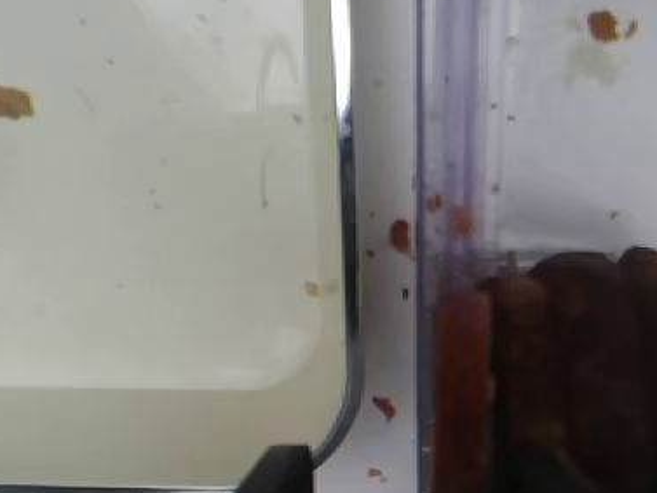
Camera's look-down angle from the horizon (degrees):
67
